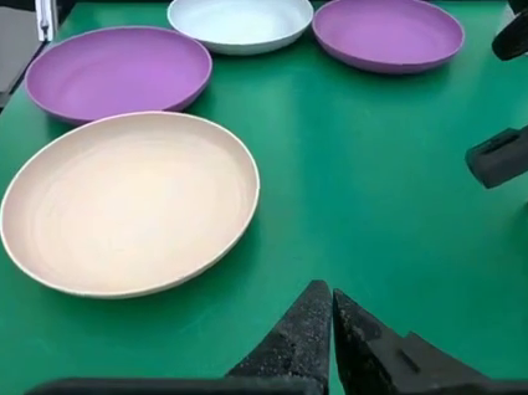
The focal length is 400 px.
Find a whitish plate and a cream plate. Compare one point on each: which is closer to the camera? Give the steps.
Whitish plate: at (240, 26), depth ≈ 55.3 cm
Cream plate: at (129, 200), depth ≈ 34.4 cm
Depths: 34.4 < 55.3
Answer: cream plate
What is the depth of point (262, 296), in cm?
29.5
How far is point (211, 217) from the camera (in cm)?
32.8
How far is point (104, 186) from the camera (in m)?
0.35
